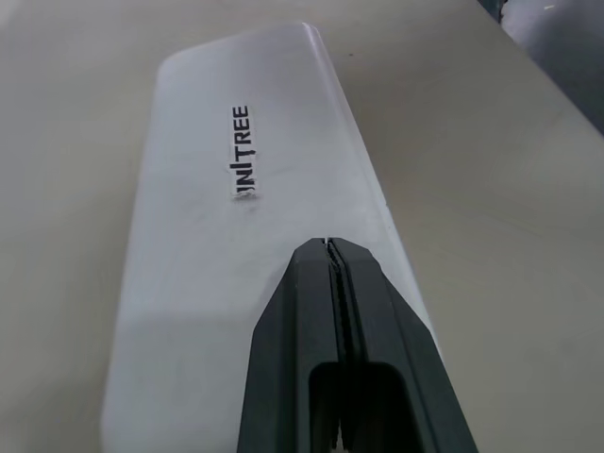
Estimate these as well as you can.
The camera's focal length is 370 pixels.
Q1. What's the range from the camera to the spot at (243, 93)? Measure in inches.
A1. Roughly 5.7 in from the viewpoint.

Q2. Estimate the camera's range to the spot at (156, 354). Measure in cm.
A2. It's 9.5 cm away.

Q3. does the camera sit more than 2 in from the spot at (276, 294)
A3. Yes

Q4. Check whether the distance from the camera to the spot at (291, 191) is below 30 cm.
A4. Yes

